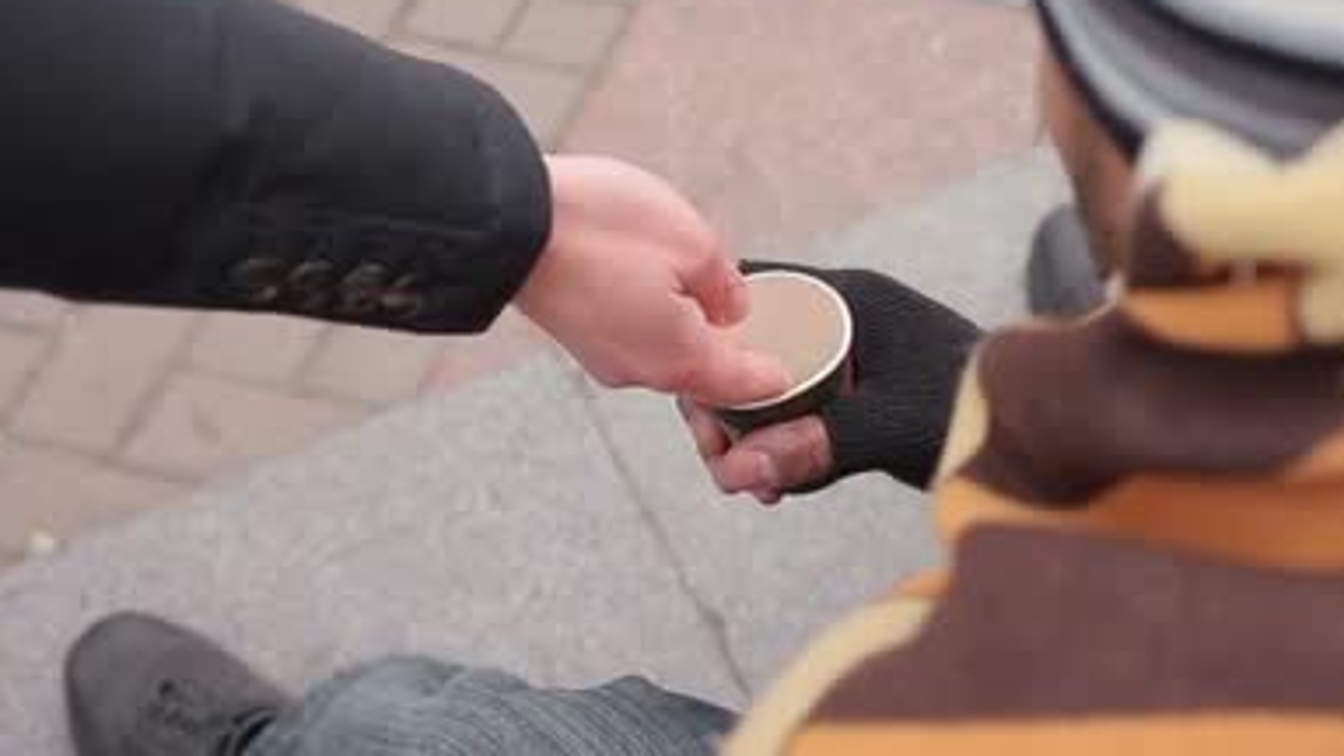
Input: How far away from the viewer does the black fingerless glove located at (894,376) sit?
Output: 1.57 m.
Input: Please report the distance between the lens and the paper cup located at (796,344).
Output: 1.54 m.
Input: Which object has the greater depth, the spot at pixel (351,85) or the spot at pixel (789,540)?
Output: The spot at pixel (789,540).
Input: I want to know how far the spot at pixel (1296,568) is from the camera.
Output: 1.06 m.
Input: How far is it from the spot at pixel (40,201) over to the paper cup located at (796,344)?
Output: 0.40 m.
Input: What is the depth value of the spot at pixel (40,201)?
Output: 1.28 m.
